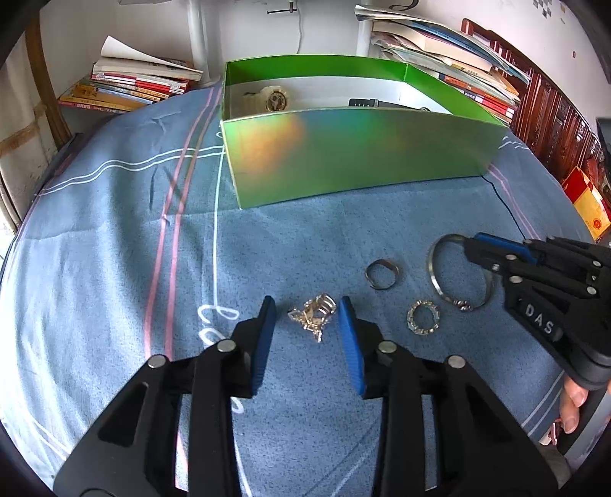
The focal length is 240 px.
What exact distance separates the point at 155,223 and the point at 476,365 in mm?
255

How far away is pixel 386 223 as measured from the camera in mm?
168

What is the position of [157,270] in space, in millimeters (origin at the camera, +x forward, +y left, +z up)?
(139, 102, -19)

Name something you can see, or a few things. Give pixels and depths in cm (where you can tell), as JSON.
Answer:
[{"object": "beaded ring", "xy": [423, 318]}, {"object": "pale watch", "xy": [273, 98], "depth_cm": 23.3}]

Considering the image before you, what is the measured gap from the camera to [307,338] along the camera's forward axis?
121mm

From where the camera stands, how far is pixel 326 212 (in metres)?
0.172

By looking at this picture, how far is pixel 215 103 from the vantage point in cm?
29.6

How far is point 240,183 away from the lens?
0.490ft

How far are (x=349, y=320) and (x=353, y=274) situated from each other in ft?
0.163

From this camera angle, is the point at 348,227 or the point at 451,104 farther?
the point at 451,104

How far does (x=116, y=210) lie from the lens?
0.166 metres

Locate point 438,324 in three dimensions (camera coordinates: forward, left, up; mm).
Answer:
(123, -82, -51)

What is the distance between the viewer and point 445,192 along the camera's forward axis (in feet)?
0.635

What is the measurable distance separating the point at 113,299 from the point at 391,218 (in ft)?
0.711

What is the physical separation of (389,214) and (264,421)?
0.163m

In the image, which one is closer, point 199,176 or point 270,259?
point 270,259

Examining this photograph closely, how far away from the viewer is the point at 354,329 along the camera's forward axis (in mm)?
90

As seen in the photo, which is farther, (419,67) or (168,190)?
(419,67)
